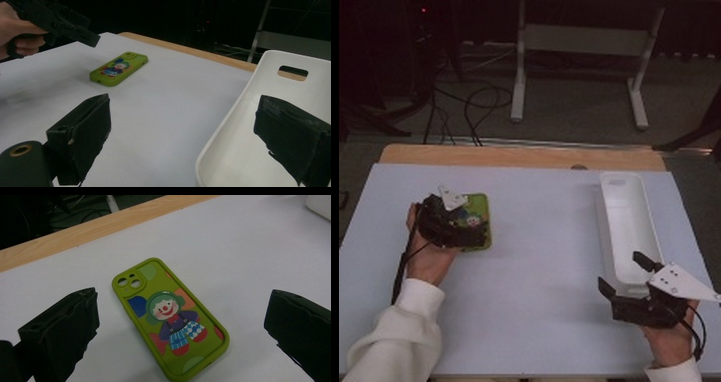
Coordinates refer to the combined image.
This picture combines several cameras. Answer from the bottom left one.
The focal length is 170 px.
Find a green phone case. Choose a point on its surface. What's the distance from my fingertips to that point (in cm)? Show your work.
Where the fingertips would meet: pixel (180, 300), depth: about 11.4 cm
Green phone case: pixel (170, 318), depth: about 18.8 cm
Ahead = object depth - fingertip depth = 18.8 - 11.4 = 7.4 cm
Right of the fingertips: about -0.4 cm
Down from the fingertips: about 2.5 cm
Total distance = sqrt(ahead^2 + right^2 + down^2) = sqrt(7.4^2 + (-0.4)^2 + 2.5^2) = 7.8 cm
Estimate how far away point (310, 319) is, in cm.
6.0
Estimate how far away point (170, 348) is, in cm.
17.0
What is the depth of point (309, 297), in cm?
19.8
